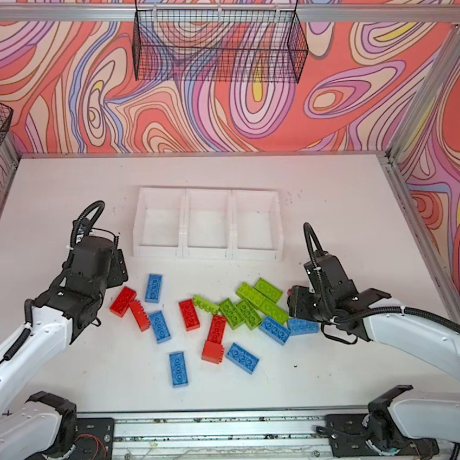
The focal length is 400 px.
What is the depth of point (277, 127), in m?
1.218
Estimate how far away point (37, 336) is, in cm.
53.4
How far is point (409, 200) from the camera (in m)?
1.201
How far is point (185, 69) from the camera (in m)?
1.075
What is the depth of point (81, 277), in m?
0.653
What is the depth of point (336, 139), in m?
1.260
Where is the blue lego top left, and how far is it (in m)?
(154, 284), 0.943 m
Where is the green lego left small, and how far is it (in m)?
(212, 309), 0.896 m
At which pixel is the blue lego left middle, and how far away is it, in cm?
(162, 332), 86.1 cm
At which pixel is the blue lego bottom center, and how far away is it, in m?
(237, 354), 0.835 m
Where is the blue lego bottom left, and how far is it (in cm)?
(179, 367), 81.8 cm
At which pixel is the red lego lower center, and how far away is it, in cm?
(214, 345), 84.2 cm
